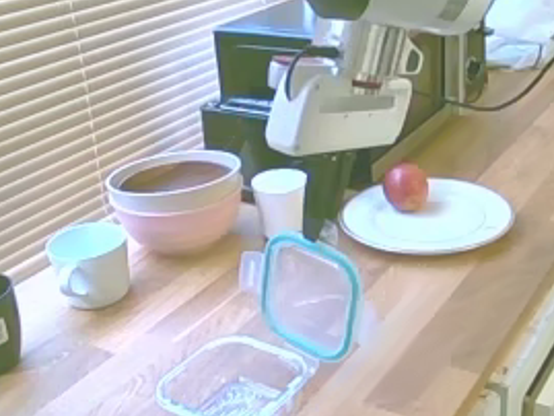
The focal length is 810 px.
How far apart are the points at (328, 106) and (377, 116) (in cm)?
9.1
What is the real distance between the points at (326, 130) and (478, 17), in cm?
17.0
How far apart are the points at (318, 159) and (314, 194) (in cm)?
3.8
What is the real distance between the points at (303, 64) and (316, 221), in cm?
17.9
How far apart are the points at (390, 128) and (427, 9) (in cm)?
21.5
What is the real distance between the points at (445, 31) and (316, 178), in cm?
20.2
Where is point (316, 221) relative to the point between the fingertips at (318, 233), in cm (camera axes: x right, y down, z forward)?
-0.2, -1.3, -1.4
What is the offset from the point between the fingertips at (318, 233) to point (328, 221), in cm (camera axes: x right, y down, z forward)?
1.1, -1.3, -1.4
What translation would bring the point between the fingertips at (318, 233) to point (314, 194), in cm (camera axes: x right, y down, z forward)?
-0.4, -3.9, -2.4
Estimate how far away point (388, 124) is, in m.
0.841
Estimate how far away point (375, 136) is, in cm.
82.8
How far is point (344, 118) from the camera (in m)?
0.768
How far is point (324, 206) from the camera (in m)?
0.813
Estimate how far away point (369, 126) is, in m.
0.811
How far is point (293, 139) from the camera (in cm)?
71.5
